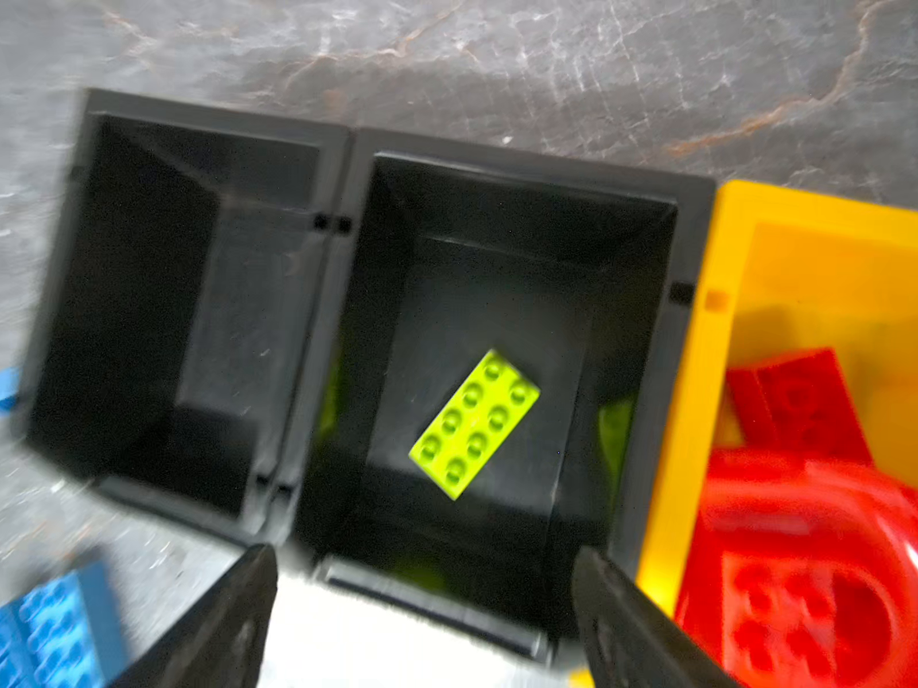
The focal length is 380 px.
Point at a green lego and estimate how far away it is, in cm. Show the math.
Pixel: (475, 425)
Endpoints: (430, 477), (516, 370)
Apparent size = sqrt((516 - 430)^2 + (477 - 370)^2) = 137 px
Real size: about 6.4 cm
Depth = focal length * real size / apparent size = 380 * 6.4 / 137 = 17.8 cm
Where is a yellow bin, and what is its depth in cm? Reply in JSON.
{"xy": [854, 268], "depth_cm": 12.7}
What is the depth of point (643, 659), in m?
0.066
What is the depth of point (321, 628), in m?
0.210
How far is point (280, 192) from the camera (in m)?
0.201
